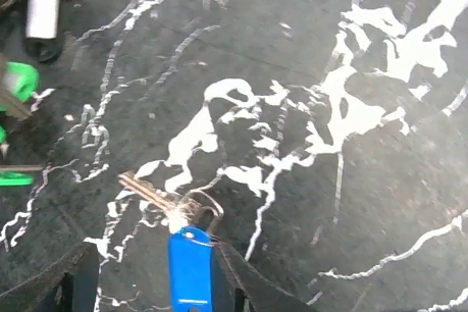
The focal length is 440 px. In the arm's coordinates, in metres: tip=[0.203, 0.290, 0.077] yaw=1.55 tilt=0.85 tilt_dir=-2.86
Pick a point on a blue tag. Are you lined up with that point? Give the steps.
Blue tag: at (191, 241)
Going straight down, the gripper lands at: (199, 228)
Error right in the image ~ -0.004 m
Error up in the image ~ -0.006 m
Image right, in the arm's axes = (cos(yaw), sin(yaw)) = (cos(1.55), sin(1.55)) = (0.021, 1.000)
Image up, in the arm's axes = (-sin(yaw), cos(yaw)) = (-1.000, 0.021)
Move = error right * image right + error up * image up = -0.004 * (0.021, 1.000) + (-0.006) * (-1.000, 0.021) = (0.006, -0.004) m
Target = tip + move = (0.203, 0.290) + (0.006, -0.004) = (0.209, 0.286) m
Length of the move = sqrt(0.006**2 + (-0.004)**2) = 0.007 m
Lined up (within 0.02 m)? 0.007 < 0.02, so yes
